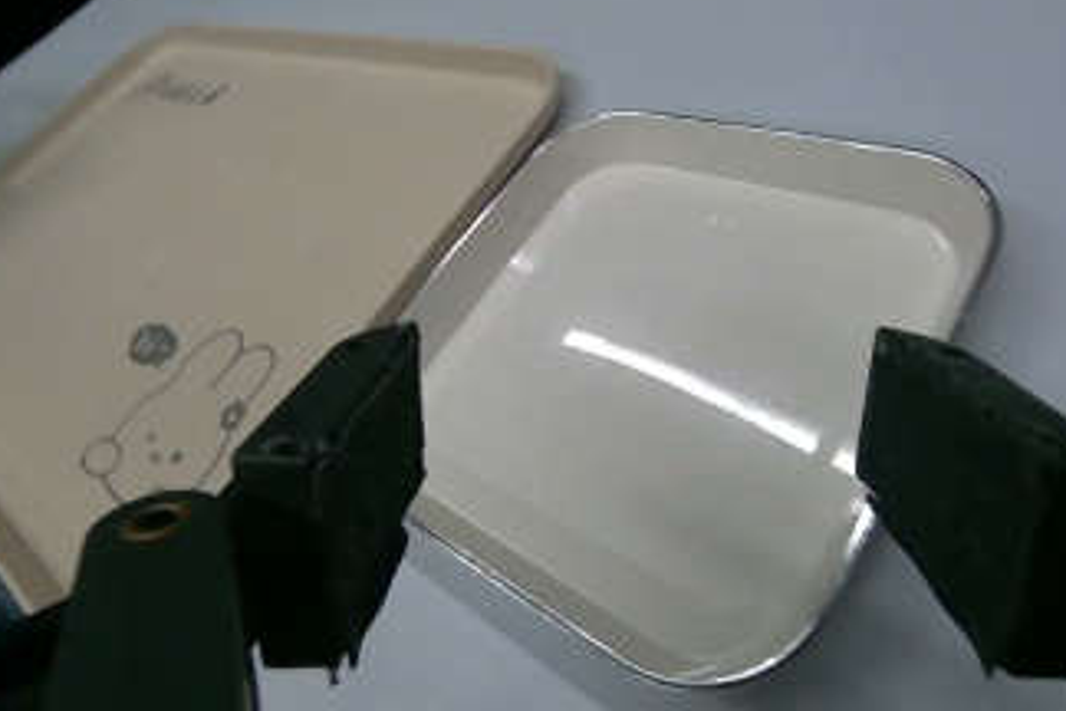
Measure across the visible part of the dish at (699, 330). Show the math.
Actual size ≈ 15.3 cm
Edge pixels: (553, 618), (765, 129)
Size in the image = sqrt((765 - 553)^2 + (618 - 129)^2) = 533 px
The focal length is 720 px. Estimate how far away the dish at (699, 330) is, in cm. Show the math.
Distance from the camera = focal length * actual size / size in the image = 720 * 15.3 / 533 = 20.7 cm
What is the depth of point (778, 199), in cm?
22.2
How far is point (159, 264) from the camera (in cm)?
33.2
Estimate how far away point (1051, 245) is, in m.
0.182
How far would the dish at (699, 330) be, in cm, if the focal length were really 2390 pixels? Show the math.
Distance from the camera = focal length * actual size / size in the image = 2390 * 15.3 / 533 = 68.6 cm
